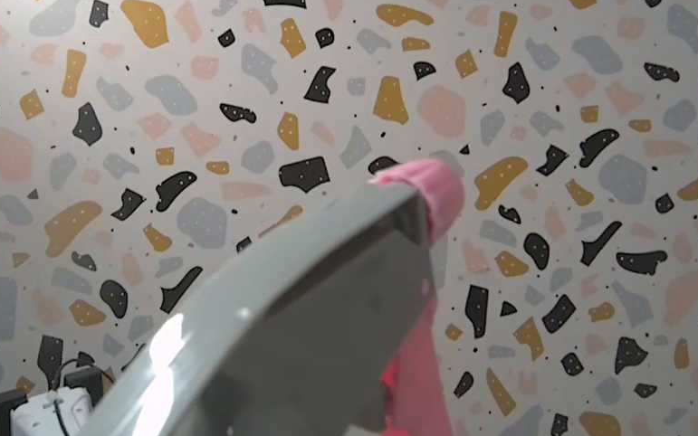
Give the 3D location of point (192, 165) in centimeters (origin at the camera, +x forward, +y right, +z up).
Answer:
(67.1, -18.1, 5.6)

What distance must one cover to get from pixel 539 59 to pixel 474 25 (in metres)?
0.09

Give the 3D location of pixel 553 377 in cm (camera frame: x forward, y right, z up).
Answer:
(80.4, 23.4, -17.2)

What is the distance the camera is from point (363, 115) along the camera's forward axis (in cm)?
71.0

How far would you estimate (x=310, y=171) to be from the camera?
705 millimetres

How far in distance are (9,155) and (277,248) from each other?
644 millimetres

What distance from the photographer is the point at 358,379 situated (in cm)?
9.8

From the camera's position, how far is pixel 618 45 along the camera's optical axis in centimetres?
75.7

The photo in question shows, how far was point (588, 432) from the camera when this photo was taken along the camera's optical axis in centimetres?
82.3

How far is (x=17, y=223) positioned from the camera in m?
0.63

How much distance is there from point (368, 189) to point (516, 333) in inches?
28.44

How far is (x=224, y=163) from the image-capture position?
680 mm

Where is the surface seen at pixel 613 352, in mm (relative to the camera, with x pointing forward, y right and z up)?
(814, 306, -143)

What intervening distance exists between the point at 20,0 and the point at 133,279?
314 mm

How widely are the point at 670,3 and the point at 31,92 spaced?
739mm

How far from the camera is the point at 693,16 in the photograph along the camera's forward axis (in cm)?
76.5

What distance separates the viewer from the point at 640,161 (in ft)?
2.57

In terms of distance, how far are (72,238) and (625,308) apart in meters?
0.66
